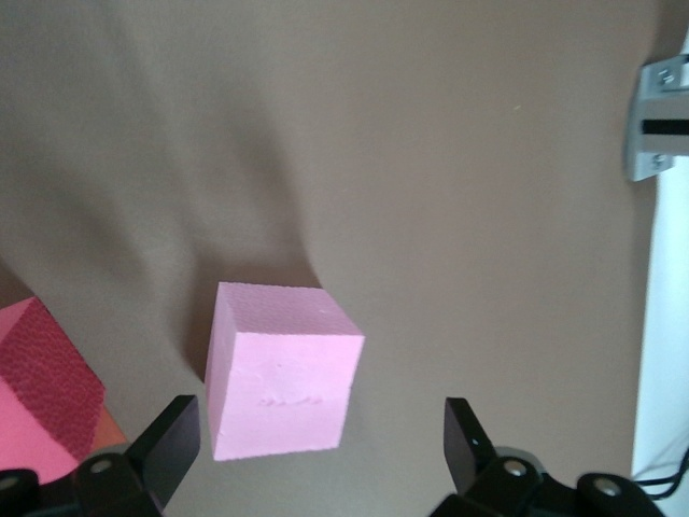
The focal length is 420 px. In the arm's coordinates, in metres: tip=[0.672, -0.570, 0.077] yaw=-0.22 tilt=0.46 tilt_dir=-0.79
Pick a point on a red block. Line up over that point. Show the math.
Red block: at (47, 372)
Going straight down, the gripper lands at: (302, 385)
Error right in the image ≈ -0.099 m
Error up in the image ≈ 0.018 m
Image right, in the arm's axes = (cos(yaw), sin(yaw)) = (cos(-0.22), sin(-0.22)) = (0.976, -0.218)
Image up, in the arm's axes = (-sin(yaw), cos(yaw)) = (0.218, 0.976)
Move = error right × image right + error up × image up = -0.099 × (0.976, -0.218) + 0.018 × (0.218, 0.976) = (-0.093, 0.039) m
Goal = tip + move = (0.672, -0.570) + (-0.093, 0.039) = (0.579, -0.531) m
Distance to move = √((-0.093)² + 0.039²) = 0.101 m
Lined up before moving (within 0.02 m)? 0.101 ≥ 0.02, so no
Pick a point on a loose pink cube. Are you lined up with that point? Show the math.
Loose pink cube: at (281, 369)
Going straight down, the gripper lands at: (302, 385)
Error right in the image ≈ -0.008 m
Error up in the image ≈ 0.010 m
Image right, in the arm's axes = (cos(yaw), sin(yaw)) = (cos(-0.22), sin(-0.22)) = (0.976, -0.218)
Image up, in the arm's axes = (-sin(yaw), cos(yaw)) = (0.218, 0.976)
Move = error right × image right + error up × image up = -0.008 × (0.976, -0.218) + 0.010 × (0.218, 0.976) = (-0.006, 0.012) m
Goal = tip + move = (0.672, -0.570) + (-0.006, 0.012) = (0.666, -0.558) m
Distance to move = √((-0.006)² + 0.012²) = 0.013 m
Lined up (within 0.02 m)? 0.013 < 0.02, so yes
